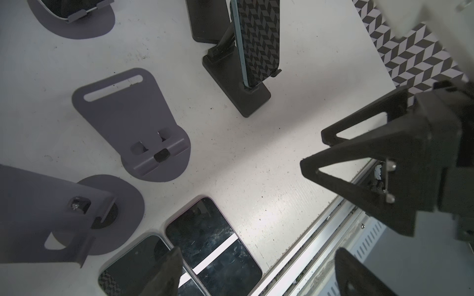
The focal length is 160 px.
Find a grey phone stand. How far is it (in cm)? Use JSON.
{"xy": [91, 212], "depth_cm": 14.8}
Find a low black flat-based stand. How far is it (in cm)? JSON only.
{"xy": [209, 21], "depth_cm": 29.5}
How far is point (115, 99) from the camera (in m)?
0.134
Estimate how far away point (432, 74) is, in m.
0.458
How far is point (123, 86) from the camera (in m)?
0.138
